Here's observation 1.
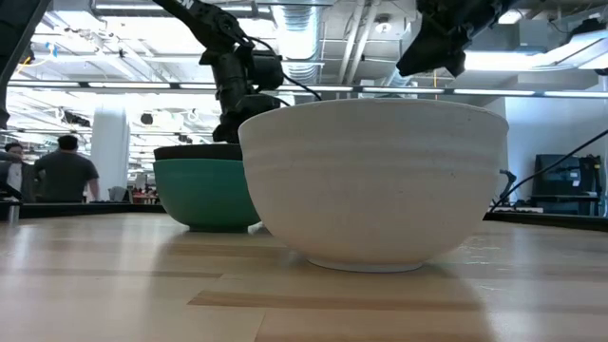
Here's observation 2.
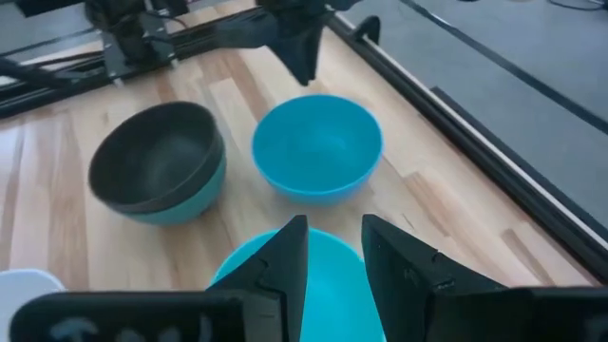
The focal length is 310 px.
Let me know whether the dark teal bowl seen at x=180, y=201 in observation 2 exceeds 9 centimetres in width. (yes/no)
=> Yes.
